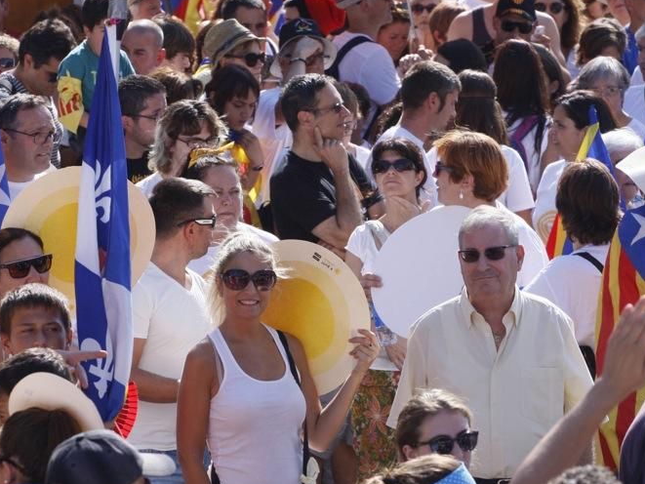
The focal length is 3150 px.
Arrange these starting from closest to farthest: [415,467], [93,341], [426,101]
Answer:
[415,467] < [93,341] < [426,101]

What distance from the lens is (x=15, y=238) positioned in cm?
1060

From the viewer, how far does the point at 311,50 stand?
17.9 m

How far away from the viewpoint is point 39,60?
16.4m

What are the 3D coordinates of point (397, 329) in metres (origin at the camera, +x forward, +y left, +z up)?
(11.70, -0.28, -0.32)

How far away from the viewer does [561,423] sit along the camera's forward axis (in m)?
6.84

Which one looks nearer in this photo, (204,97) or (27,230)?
(27,230)

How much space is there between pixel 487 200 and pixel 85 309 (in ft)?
11.2

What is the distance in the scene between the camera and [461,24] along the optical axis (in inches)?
775

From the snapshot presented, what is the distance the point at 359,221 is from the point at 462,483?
18.5ft

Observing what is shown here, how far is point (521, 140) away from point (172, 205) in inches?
195

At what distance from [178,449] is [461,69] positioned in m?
7.61

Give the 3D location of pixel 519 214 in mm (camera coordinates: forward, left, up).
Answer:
(14472, -906, 128)

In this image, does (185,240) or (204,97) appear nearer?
(185,240)

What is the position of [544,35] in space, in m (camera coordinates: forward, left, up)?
(19.51, -1.38, 1.28)

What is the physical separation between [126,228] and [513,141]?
6.60 m

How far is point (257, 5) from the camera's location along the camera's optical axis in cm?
1971

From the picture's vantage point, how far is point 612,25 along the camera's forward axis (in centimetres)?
1896

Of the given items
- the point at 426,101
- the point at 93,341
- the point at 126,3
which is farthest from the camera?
the point at 426,101

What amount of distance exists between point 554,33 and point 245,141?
465 centimetres

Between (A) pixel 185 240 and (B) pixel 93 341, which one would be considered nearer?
(B) pixel 93 341

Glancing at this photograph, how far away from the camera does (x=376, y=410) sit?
12.1m

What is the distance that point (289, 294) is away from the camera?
1126 cm
